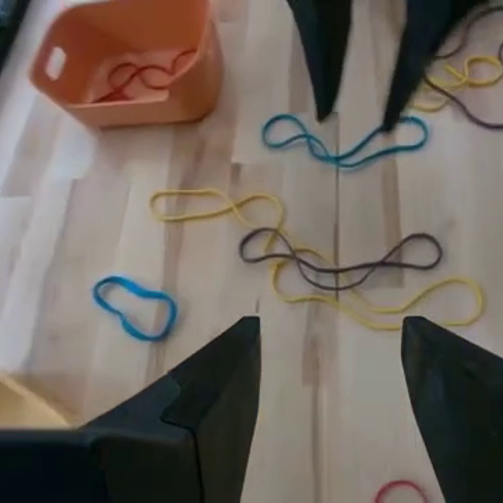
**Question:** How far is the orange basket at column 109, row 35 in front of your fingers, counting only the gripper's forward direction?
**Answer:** 37.3 centimetres.

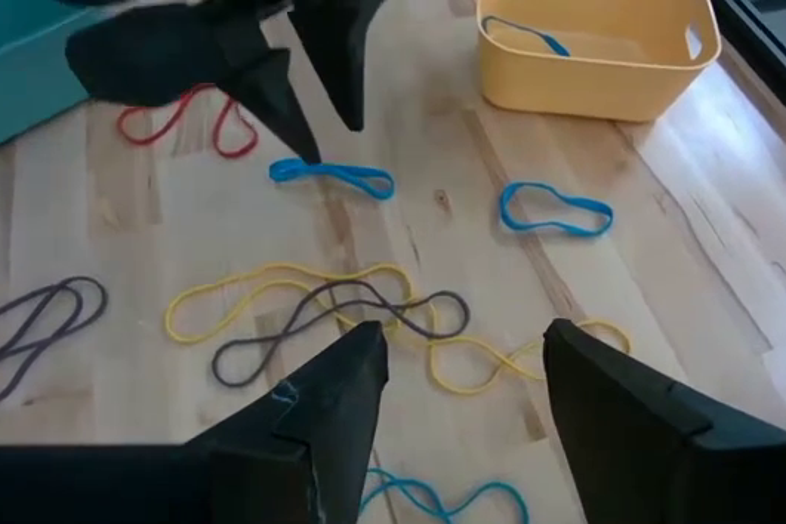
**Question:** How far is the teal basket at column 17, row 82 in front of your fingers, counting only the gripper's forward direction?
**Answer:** 21.8 centimetres.

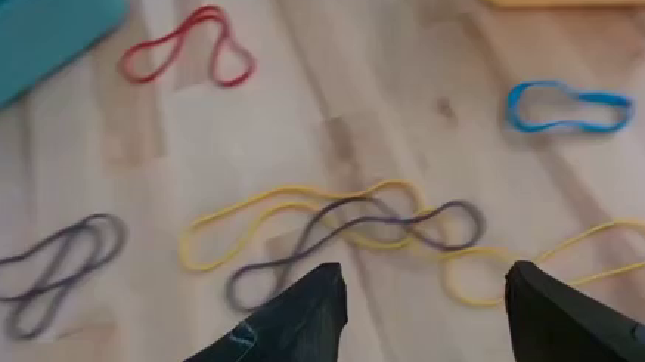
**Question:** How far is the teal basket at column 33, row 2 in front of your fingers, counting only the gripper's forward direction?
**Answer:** 22.4 centimetres.

